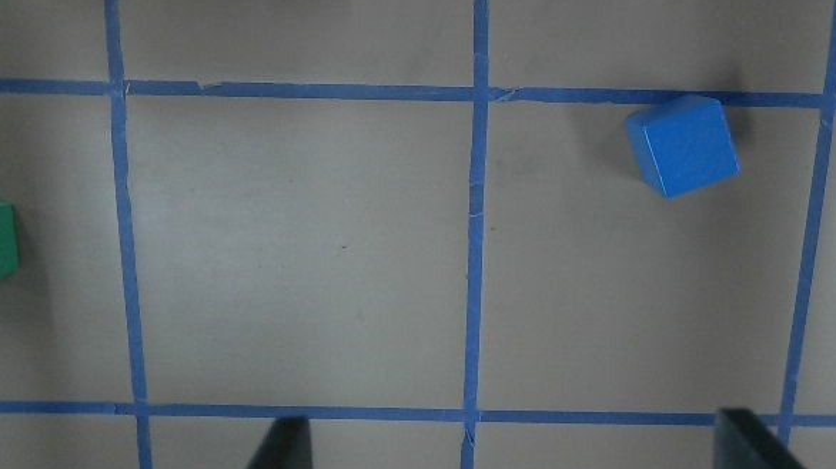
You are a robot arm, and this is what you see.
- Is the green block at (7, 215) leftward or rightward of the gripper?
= left
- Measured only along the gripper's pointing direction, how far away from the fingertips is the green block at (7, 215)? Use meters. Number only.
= 0.300
